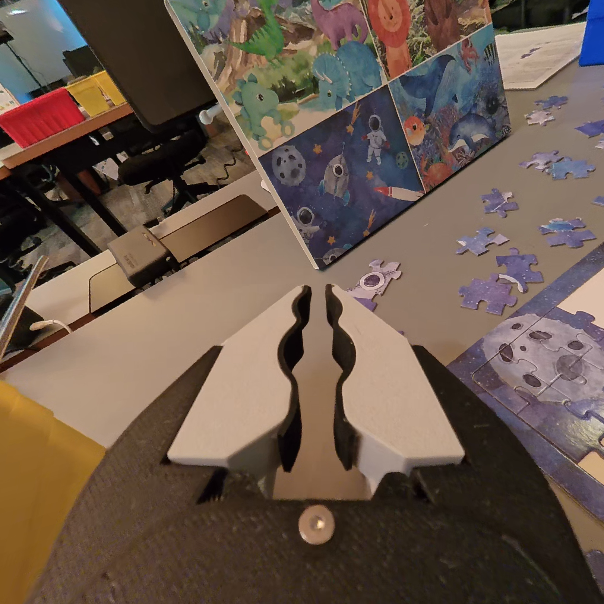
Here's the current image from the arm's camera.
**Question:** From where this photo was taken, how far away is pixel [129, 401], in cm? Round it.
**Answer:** 26cm, roughly.

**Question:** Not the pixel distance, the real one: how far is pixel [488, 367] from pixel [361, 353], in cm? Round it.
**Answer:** About 14cm, straight-line.

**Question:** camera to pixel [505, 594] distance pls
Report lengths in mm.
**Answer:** 38mm, roughly.

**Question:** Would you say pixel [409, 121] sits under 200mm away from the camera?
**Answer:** No.

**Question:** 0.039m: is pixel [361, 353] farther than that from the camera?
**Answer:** Yes.

